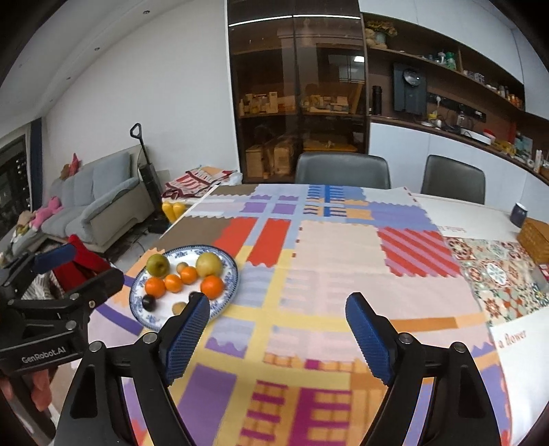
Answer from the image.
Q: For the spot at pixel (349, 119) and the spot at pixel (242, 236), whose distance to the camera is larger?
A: the spot at pixel (349, 119)
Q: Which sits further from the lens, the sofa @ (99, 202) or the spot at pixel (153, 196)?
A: the spot at pixel (153, 196)
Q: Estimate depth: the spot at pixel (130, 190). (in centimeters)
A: about 163 centimetres
